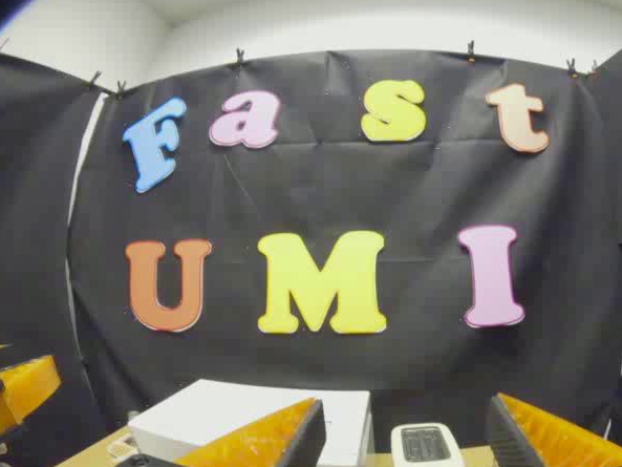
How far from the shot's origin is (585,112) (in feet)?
2.633

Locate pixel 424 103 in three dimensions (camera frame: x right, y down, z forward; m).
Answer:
(0.328, -0.478, 0.950)

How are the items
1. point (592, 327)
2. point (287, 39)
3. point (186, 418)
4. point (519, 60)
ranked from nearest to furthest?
point (186, 418)
point (592, 327)
point (519, 60)
point (287, 39)

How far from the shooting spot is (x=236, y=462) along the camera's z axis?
8.7 cm

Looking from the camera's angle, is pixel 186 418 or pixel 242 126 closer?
pixel 186 418

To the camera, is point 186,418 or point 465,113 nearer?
point 186,418

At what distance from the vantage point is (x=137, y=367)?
0.869m

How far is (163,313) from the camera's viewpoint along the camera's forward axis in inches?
37.19

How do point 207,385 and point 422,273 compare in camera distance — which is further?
point 422,273

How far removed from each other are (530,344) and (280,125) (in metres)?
1.061

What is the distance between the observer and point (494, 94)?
89.9 centimetres

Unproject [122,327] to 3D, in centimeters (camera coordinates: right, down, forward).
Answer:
(-61.1, 29.8, 89.5)

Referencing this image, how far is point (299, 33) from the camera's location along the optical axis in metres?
1.135

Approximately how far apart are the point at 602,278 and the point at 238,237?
43.52 inches

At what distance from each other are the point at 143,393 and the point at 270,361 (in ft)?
1.464

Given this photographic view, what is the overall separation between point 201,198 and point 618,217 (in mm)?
1323

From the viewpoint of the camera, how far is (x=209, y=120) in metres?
1.093

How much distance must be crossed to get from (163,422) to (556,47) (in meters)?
1.783

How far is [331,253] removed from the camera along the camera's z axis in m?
0.929

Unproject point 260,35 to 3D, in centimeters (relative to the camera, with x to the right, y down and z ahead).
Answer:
(-27.3, -93.7, 117.3)

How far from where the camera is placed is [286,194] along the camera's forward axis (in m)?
0.982

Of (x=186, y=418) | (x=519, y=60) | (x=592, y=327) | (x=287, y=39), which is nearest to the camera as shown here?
(x=186, y=418)

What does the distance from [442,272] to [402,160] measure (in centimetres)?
38.4
